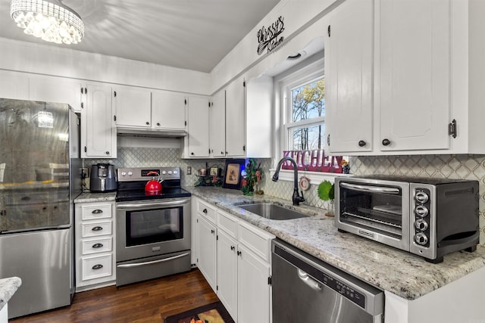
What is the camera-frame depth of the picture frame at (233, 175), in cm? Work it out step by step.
Opposite edges: (236, 158), (232, 189)
True span across the line of sight ~ 38.8 cm
Span in pixels = sqrt((236 - 232)**2 + (189 - 158)**2) = 31 px
Focal length ~ 240 px
Distance from the camera = focal length * true span / span in pixels = 240 * 38.8 / 31 = 300.4 cm
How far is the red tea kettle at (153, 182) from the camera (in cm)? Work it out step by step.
Opposite edges: (153, 170), (153, 193)
True span across the line of sight ~ 27.7 cm
Span in pixels = 193 - 170 = 23 px
Distance from the camera = focal length * true span / span in pixels = 240 * 27.7 / 23 = 289.0 cm
